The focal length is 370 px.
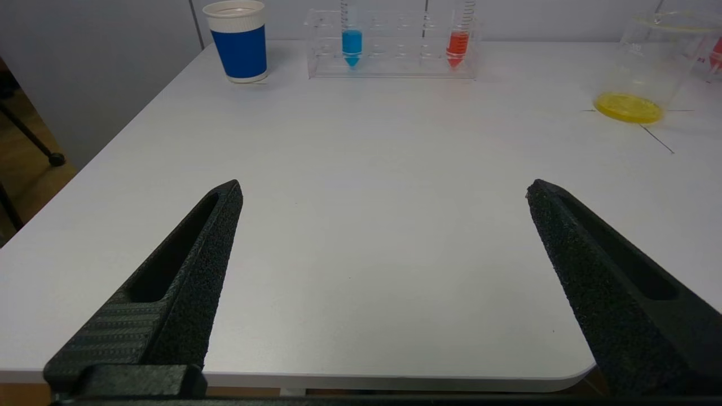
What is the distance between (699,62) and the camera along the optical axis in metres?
0.548

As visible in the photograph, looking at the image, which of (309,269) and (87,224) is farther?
(87,224)

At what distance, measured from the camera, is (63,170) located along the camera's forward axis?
1559mm

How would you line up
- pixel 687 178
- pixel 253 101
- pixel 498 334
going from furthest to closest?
pixel 253 101 → pixel 687 178 → pixel 498 334

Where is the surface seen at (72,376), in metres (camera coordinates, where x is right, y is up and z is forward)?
(-0.048, -0.030, 0.060)

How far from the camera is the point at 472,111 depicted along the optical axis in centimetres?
44.7

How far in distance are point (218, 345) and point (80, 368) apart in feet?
0.580

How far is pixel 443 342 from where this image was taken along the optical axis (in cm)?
22.3

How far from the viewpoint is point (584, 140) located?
39.8cm

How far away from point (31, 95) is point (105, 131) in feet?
0.497

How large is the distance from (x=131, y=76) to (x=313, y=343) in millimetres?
774

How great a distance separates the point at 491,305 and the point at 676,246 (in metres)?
0.167

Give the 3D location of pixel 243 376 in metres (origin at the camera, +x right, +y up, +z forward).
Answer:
(-0.066, -0.103, 0.211)

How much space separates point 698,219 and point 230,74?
1.780 ft

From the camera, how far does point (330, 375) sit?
0.686ft

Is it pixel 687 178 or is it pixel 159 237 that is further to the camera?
pixel 687 178

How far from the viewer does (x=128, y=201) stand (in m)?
0.325

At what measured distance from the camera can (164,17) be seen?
0.668 meters

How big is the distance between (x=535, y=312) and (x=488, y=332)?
3.8cm

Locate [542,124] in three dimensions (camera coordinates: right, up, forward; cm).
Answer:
(21.6, 8.8, 42.2)

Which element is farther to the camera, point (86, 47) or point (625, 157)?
point (86, 47)

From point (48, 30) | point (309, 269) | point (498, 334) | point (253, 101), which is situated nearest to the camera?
point (498, 334)

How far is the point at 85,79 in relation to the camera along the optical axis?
0.765 meters
